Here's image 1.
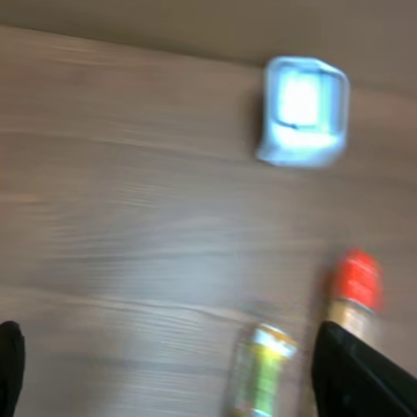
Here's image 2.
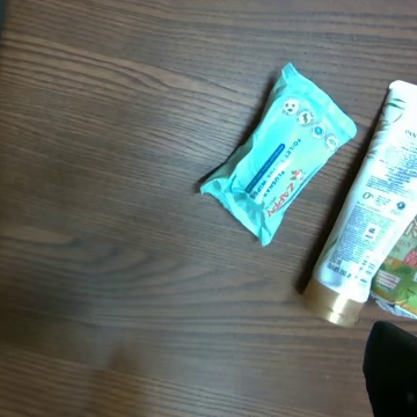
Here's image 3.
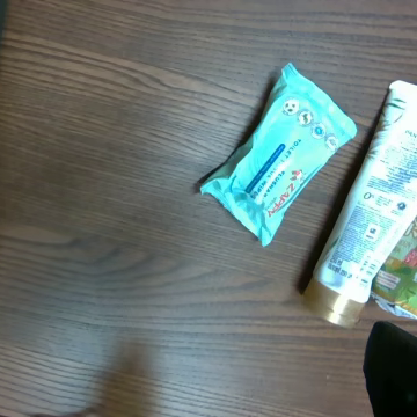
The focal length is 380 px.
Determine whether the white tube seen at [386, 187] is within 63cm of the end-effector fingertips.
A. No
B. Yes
B

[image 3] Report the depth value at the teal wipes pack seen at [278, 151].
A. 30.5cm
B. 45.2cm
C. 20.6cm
A

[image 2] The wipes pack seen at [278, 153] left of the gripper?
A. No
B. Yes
A

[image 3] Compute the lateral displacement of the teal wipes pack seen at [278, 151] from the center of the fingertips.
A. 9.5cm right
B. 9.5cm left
A

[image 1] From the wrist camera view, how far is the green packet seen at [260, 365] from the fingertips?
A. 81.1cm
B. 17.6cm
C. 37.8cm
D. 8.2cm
C

